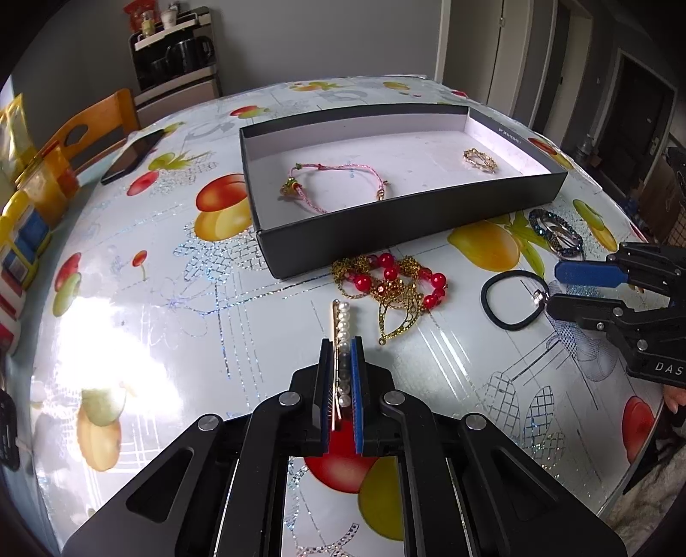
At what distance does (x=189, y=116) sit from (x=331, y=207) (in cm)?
47.2

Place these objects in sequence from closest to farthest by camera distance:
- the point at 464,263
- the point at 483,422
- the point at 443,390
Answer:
the point at 483,422
the point at 443,390
the point at 464,263

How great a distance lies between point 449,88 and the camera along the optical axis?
1.607 ft

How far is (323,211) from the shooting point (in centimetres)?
18.5

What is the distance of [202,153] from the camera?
272mm

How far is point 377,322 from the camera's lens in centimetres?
13.9

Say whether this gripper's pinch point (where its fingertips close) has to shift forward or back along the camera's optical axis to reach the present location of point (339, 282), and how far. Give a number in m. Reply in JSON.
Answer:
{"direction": "forward", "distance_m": 0.024}

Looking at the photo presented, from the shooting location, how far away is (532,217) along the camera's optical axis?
7.35 inches

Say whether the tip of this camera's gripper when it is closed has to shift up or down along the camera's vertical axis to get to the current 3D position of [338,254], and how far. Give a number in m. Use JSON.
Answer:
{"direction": "up", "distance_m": 0.052}

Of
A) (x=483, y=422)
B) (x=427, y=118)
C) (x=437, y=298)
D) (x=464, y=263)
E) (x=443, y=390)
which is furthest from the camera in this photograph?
(x=427, y=118)

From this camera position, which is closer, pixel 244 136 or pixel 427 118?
pixel 244 136

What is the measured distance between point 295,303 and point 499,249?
0.148m

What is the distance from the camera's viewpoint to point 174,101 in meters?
0.665

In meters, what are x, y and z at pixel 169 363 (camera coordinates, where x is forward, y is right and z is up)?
(0.123, -0.100, -0.046)

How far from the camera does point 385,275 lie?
0.147m

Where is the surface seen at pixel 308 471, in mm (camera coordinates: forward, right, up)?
(95, -16, -83)

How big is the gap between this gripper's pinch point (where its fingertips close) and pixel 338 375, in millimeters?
15

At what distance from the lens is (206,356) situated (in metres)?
0.127

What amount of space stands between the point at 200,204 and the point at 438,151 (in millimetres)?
246

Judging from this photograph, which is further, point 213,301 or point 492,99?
point 492,99

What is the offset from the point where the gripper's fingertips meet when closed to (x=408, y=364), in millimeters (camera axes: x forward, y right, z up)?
(-6, 33, -6)

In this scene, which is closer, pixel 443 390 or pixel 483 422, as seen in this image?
pixel 483 422

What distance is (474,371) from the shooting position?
120mm

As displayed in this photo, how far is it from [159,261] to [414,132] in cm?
30.4

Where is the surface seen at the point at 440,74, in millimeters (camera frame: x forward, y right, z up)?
(1214, 618, 1341)

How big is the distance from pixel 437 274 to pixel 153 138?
50.3 cm

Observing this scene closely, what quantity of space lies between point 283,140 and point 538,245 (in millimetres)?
259
